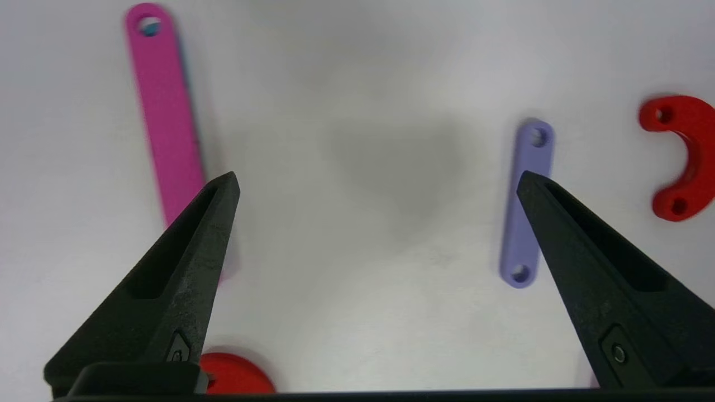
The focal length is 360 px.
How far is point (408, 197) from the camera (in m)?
0.19
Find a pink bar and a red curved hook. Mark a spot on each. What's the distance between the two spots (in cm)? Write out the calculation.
Pink bar: at (165, 99), depth ≈ 16.2 cm
Red curved hook: at (681, 115), depth ≈ 19.3 cm
Gap across the image ≈ 26.2 cm
Depth gap = 19.3 - 16.2 = 3.1 cm
Straight-line distance = √(gap across the image² + depth gap²) = √(26.2² + 3.1²) = 26.4 cm
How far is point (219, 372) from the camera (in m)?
0.18
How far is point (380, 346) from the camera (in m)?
0.19
